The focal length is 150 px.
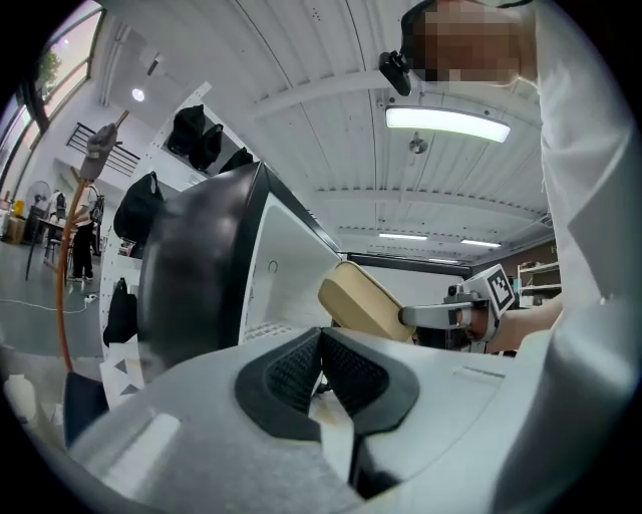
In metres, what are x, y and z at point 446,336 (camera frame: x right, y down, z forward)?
(0.199, 0.130, 0.180)

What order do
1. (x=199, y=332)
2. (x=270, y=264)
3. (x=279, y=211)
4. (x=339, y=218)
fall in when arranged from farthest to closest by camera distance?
(x=339, y=218)
(x=270, y=264)
(x=279, y=211)
(x=199, y=332)

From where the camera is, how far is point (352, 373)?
70 millimetres

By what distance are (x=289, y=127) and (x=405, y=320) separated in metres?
2.32

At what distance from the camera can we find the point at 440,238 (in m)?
3.58

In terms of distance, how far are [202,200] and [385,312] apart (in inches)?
10.71

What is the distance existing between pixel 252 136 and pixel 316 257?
2049 mm

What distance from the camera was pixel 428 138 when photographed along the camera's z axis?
1.33m

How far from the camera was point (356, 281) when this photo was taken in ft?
0.70

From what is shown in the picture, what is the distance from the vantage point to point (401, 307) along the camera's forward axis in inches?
7.63

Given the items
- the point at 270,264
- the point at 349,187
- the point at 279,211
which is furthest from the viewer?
the point at 349,187

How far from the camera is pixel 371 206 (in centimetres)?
323.2

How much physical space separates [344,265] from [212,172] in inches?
36.42

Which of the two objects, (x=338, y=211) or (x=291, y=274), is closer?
(x=291, y=274)

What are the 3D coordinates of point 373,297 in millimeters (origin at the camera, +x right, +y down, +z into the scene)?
(74, 61, 201)

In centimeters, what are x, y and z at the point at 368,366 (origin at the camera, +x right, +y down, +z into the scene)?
(2.3, 5.4, 6.1)

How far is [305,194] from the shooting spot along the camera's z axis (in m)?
2.96

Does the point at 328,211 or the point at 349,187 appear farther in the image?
the point at 328,211

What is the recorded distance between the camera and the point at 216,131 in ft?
1.78

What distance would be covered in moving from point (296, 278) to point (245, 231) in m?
0.40

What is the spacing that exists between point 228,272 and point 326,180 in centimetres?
294.1

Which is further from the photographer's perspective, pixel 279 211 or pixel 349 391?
pixel 279 211

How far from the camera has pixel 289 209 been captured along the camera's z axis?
18.0 centimetres
